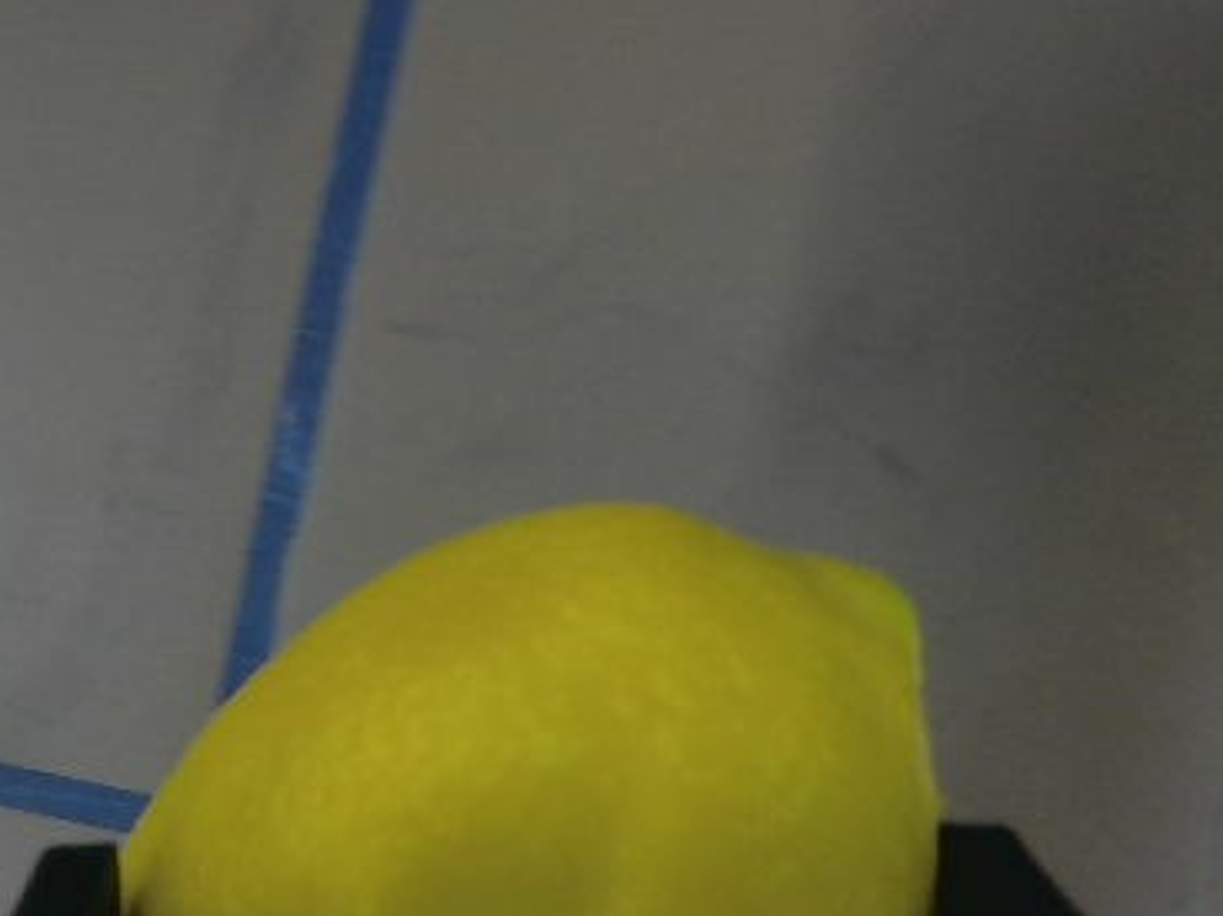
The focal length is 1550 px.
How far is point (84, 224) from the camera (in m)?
0.333
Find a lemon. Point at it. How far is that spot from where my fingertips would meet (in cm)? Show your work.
Where the fingertips would meet: pixel (517, 890), depth: about 16.0 cm
Lemon: pixel (554, 847), depth: about 14.2 cm
Forward = object depth - fingertip depth = 14.2 - 16.0 = -1.8 cm
Right of the fingertips: about 0.2 cm
Down from the fingertips: about -1.0 cm
Distance = sqrt(forward^2 + right^2 + down^2) = sqrt((-1.8)^2 + 0.2^2 + (-1.0)^2) = 2.1 cm
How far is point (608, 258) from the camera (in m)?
0.338
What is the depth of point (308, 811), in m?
0.145
